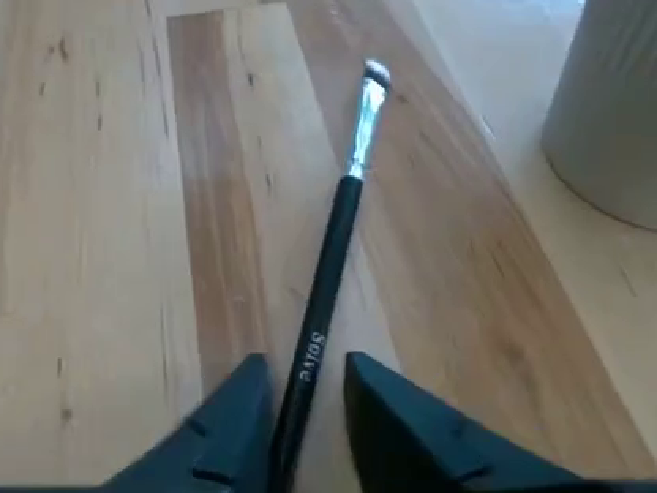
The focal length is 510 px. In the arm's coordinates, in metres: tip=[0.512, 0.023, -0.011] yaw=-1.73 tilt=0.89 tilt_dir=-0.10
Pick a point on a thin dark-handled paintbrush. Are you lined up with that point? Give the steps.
Thin dark-handled paintbrush: at (327, 270)
Going straight down, the gripper lands at: (314, 370)
Error right in the picture ≈ 0.003 m
Error up in the picture ≈ 0.017 m
Picture right, in the arm's axes = (cos(yaw), sin(yaw)) = (cos(-1.73), sin(-1.73)) = (-0.159, -0.987)
Picture up, in the arm's axes = (-sin(yaw), cos(yaw)) = (0.987, -0.159)
Move = error right × picture right + error up × picture up = 0.003 × (-0.159, -0.987) + 0.017 × (0.987, -0.159) = (0.016, -0.006) m
Target = tip + move = (0.512, 0.023) + (0.016, -0.006) = (0.528, 0.017) m
Length of the move = √(0.016² + (-0.006)²) = 0.017 m
Lined up (within 0.02 m)? 0.017 < 0.02, so yes
